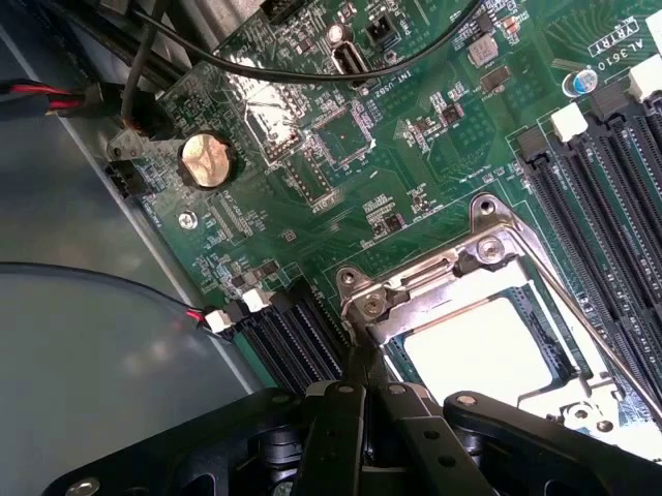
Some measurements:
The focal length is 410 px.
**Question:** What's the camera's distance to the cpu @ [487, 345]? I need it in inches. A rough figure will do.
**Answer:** It's about 6 inches away.

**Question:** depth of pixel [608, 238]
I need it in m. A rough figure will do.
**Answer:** Depth: 0.13 meters.

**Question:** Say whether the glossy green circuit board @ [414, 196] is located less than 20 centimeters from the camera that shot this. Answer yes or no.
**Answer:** Yes

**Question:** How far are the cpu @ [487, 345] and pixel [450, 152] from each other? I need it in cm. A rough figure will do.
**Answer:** Straight line: 7 centimeters.

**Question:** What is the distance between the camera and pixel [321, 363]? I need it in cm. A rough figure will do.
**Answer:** Looks like 17 centimeters.

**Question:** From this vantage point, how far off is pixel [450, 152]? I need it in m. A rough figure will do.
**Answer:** It's about 0.14 meters away.

